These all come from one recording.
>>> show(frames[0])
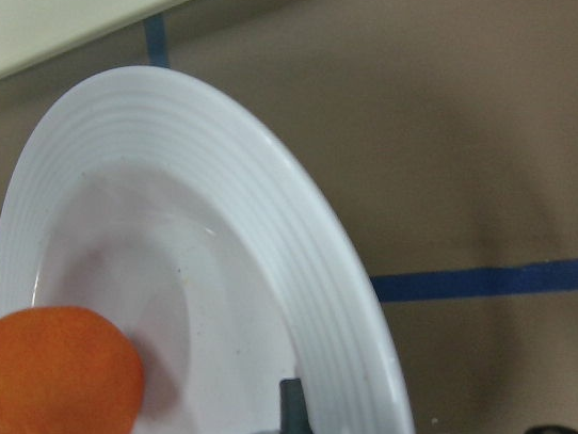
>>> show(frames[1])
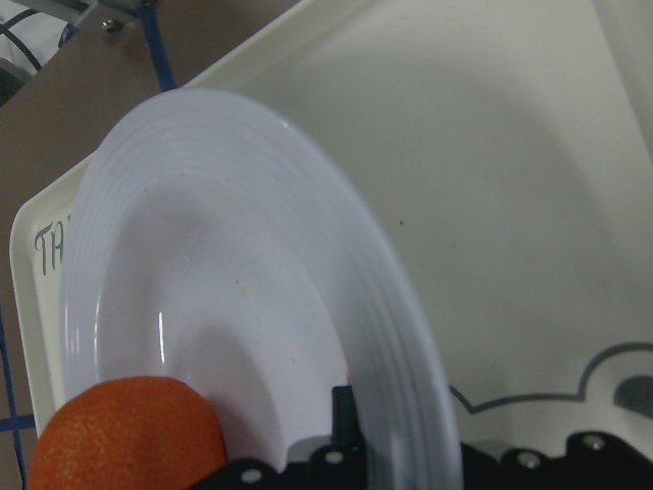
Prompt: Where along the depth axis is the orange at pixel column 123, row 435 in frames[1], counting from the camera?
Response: 15.9 cm

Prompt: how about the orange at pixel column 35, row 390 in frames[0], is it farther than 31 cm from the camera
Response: no

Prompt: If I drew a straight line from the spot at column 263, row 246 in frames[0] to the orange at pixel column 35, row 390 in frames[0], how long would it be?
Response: 9.7 cm

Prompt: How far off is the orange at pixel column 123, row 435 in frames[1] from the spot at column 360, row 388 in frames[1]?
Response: 9.1 cm

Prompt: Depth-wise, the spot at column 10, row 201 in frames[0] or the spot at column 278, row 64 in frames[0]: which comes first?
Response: the spot at column 278, row 64 in frames[0]

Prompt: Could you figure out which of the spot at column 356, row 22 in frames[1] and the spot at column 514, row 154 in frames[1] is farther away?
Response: the spot at column 356, row 22 in frames[1]

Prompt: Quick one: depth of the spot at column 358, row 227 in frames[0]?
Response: 17.8 cm

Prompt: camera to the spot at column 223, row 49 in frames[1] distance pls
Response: 22.6 cm

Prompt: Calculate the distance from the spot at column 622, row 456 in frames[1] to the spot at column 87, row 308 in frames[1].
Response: 21.7 cm

